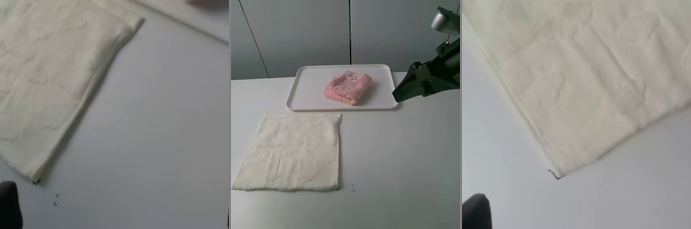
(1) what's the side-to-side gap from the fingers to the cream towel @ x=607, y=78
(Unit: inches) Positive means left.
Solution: -1.0
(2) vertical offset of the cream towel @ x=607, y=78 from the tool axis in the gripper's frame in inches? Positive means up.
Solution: +0.9
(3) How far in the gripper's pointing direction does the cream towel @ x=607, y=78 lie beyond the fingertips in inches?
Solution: 5.6
